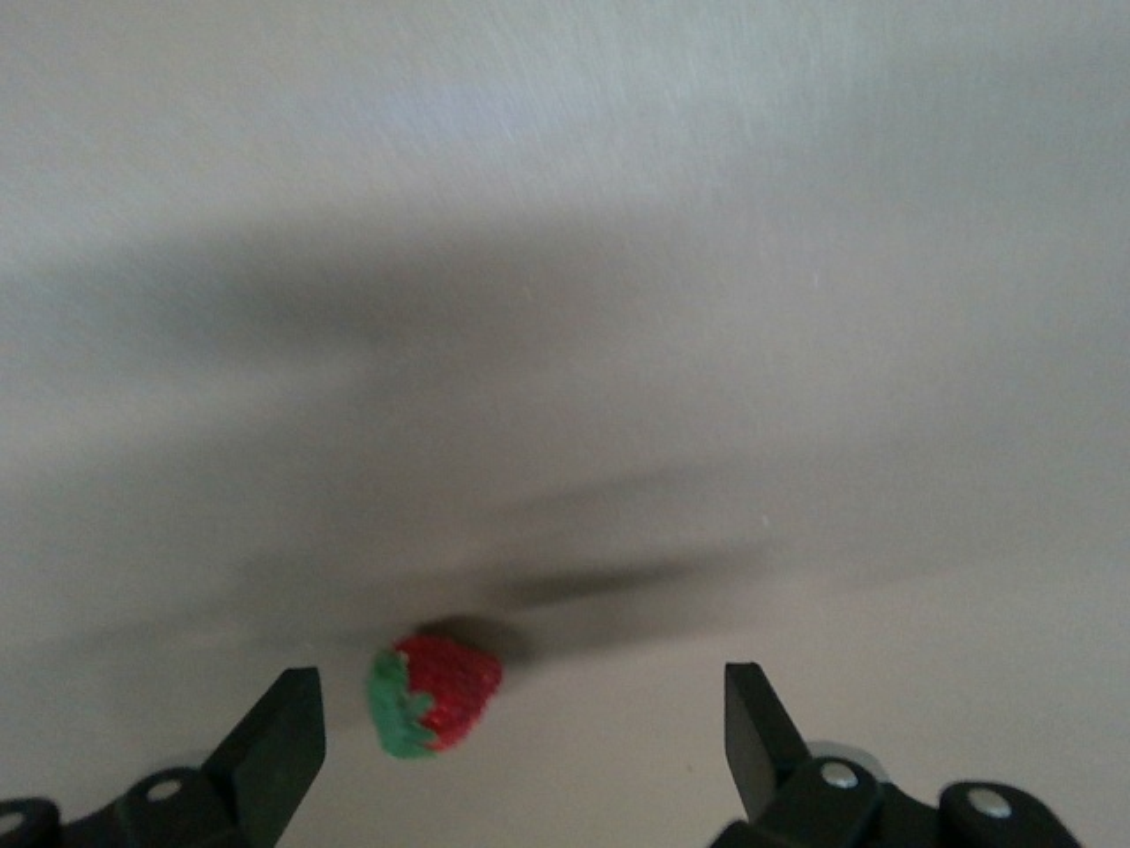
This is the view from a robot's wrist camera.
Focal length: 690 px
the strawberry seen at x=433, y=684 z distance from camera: 0.180 meters
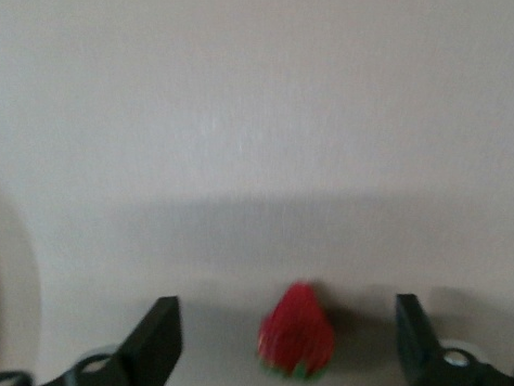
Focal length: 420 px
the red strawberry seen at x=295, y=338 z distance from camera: 0.162 meters
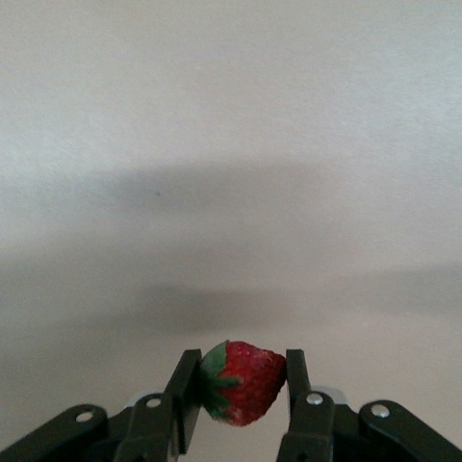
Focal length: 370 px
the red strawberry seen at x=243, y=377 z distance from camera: 0.139 meters
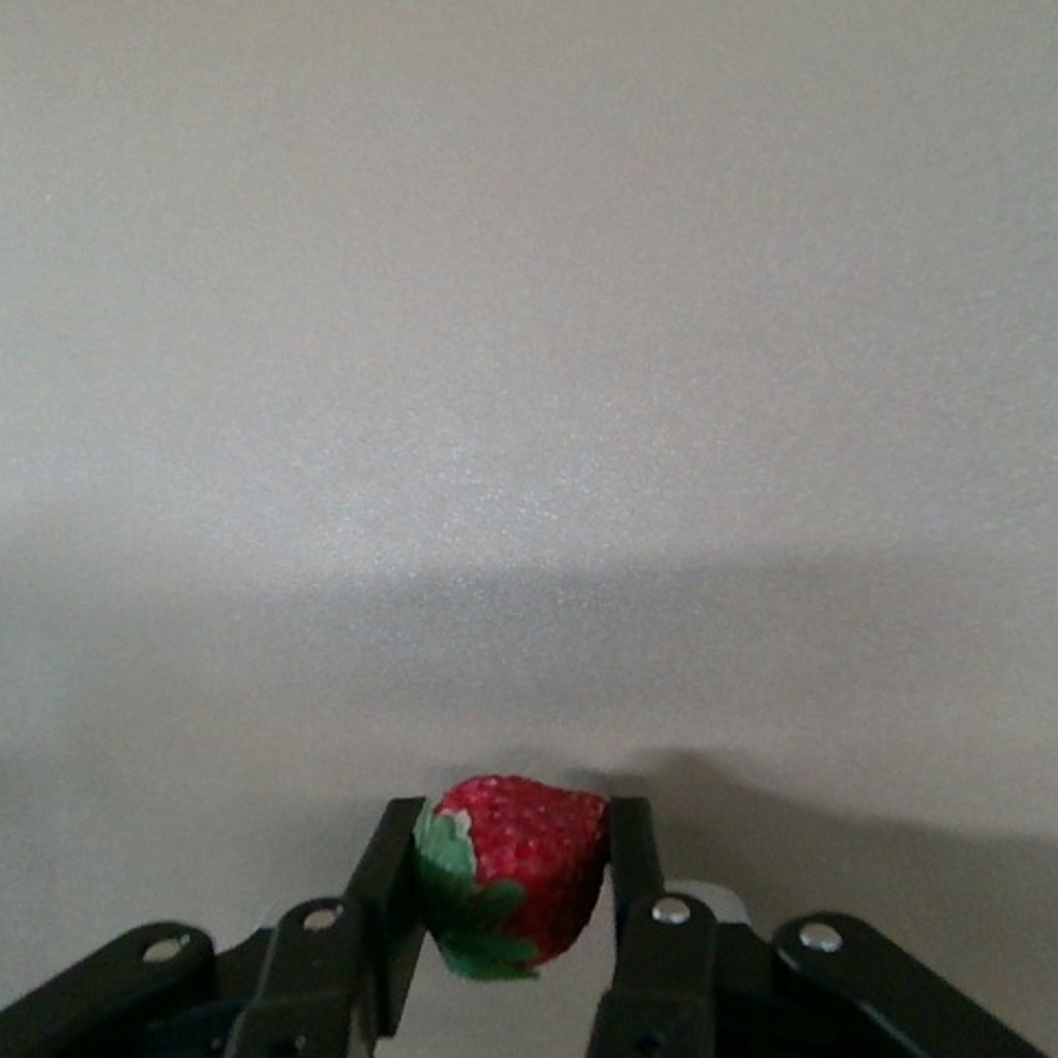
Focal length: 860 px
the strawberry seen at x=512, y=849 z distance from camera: 0.127 meters
